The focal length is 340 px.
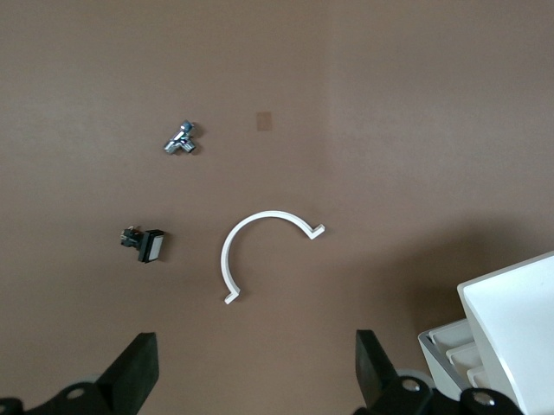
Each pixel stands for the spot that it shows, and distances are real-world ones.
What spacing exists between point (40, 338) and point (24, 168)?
29.1 cm

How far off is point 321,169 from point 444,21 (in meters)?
0.293

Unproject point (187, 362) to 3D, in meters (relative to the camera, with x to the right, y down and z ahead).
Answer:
(-0.157, 0.258, 0.568)

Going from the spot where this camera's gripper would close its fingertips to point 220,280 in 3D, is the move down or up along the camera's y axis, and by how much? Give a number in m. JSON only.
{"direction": "down", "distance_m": 0.052}

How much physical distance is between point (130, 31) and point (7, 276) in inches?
17.91

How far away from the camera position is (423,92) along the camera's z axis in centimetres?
52.0

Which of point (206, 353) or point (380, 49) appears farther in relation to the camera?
point (206, 353)

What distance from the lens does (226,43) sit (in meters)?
0.520

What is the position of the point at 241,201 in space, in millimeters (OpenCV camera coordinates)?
(-61, -17, 542)

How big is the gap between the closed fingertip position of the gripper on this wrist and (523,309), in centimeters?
29.9

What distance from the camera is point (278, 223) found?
0.544 m

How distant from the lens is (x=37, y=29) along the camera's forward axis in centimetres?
52.5

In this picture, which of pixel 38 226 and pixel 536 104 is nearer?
pixel 536 104

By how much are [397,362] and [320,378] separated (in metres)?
0.132

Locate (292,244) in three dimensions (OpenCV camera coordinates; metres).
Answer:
(0.020, 0.054, 0.546)

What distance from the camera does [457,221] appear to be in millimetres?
536

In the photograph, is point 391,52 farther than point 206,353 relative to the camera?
No

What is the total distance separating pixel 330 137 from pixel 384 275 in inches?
9.44

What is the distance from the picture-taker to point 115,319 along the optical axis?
0.565 m

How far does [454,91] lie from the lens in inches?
20.41

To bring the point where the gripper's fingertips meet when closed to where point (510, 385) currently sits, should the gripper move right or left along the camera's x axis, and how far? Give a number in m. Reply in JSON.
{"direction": "right", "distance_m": 0.214}

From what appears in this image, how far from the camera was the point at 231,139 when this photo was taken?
20.99 inches

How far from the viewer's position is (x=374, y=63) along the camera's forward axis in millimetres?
518

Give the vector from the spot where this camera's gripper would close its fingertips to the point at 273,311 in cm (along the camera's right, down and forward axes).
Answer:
(0.1, 10.5, 39.3)

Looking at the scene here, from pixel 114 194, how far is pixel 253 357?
1.169 feet
